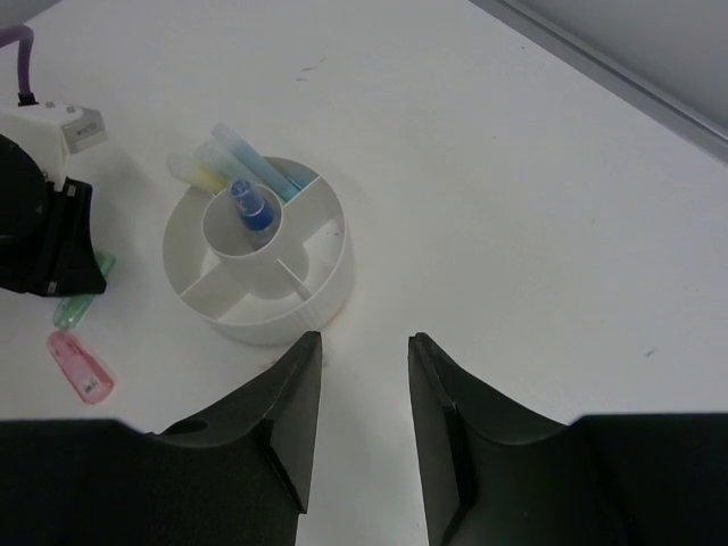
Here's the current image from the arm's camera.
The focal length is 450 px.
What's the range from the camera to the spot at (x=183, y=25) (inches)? 22.7 in
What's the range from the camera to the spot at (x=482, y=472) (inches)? 2.3 in
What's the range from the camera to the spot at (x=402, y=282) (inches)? 16.6 in
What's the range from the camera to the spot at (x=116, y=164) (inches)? 19.7 in
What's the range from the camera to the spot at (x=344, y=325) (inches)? 16.2 in
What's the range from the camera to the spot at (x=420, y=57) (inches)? 20.7 in
